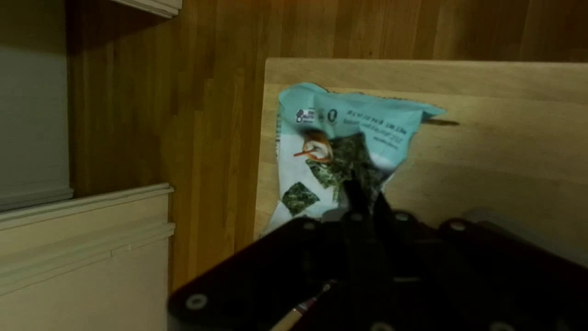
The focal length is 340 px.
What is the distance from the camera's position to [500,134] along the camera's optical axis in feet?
0.713

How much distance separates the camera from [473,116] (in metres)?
0.224

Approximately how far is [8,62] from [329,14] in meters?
1.917

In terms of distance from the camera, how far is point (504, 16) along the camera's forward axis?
92.6 cm

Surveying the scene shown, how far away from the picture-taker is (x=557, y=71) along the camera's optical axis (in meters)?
0.202

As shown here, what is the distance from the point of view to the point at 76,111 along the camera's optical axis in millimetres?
2169

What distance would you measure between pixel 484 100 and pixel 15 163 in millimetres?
2583

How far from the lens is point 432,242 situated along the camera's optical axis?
4.05 inches

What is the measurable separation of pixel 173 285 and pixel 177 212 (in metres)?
0.417

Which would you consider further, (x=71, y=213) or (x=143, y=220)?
(x=143, y=220)

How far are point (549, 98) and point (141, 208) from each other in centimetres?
163.1

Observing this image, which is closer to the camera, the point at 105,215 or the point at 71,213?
the point at 71,213

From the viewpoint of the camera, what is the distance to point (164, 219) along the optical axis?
168.3 cm

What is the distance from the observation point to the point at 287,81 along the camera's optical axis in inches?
11.51

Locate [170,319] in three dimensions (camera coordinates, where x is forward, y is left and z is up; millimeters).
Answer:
(80, 30, -36)

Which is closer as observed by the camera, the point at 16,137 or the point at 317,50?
the point at 317,50

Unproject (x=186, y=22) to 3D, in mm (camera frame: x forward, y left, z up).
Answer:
(1559, 506, 667)

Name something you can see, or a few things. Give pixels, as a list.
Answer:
- sachet (337,139)
